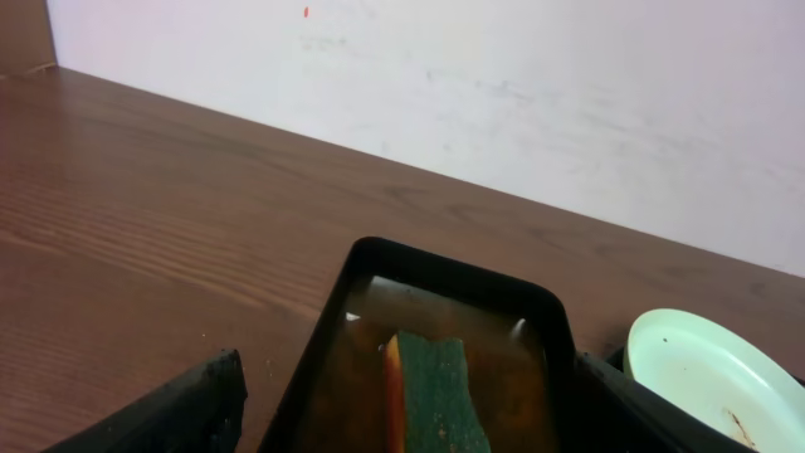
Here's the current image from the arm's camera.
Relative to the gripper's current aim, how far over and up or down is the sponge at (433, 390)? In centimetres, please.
right: 1.7 cm; down: 13.3 cm
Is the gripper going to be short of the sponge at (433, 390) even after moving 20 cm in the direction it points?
no
